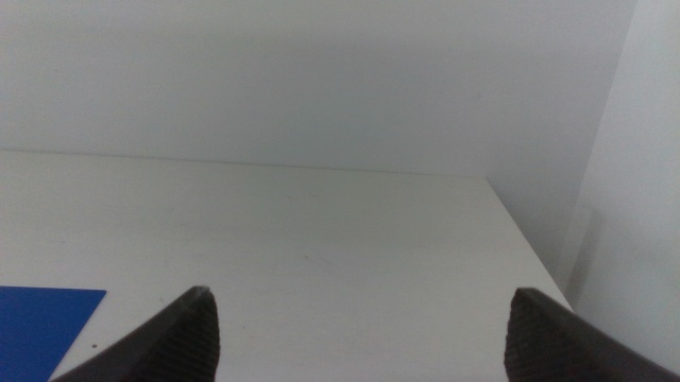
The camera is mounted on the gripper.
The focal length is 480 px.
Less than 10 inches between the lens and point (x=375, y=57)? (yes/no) No
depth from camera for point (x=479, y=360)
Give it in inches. Maybe 13.7 inches.
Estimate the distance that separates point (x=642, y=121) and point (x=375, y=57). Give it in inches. 12.8 inches
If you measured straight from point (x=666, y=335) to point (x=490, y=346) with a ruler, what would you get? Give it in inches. About 10.3 inches apart.
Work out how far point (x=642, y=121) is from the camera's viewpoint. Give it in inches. Roughly 22.1 inches.
